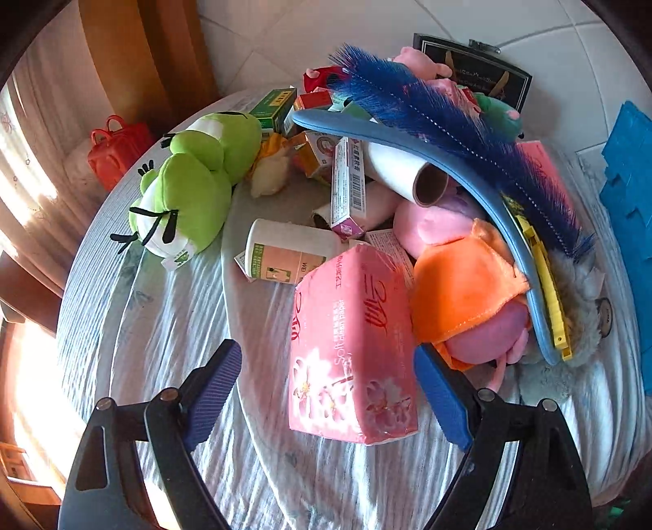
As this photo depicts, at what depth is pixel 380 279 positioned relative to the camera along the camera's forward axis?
0.137 meters

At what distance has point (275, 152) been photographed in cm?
28.1

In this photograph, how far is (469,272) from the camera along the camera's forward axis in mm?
142

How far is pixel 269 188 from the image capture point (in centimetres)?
27.2

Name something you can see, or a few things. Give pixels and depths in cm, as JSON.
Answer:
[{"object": "pink tissue pack", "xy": [353, 347], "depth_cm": 11.9}, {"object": "tabletop", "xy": [135, 326], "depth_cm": 21.4}]

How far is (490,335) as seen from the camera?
0.132 metres

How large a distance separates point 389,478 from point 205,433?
0.157 m

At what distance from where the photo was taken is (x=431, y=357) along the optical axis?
9.3 cm

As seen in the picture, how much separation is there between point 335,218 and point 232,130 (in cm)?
16.6

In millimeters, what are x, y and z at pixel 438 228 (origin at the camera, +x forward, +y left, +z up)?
(179, -88, 37)

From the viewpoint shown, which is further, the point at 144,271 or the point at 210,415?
the point at 144,271

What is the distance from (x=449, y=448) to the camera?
15.0cm

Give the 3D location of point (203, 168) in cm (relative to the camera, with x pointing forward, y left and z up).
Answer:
(20.1, 11.4, 10.1)

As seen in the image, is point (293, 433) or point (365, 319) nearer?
point (365, 319)

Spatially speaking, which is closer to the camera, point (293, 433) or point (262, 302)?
point (293, 433)

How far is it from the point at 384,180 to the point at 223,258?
17.3 cm

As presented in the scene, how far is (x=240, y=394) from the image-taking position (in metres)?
0.182

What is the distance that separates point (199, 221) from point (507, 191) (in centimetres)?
27.8
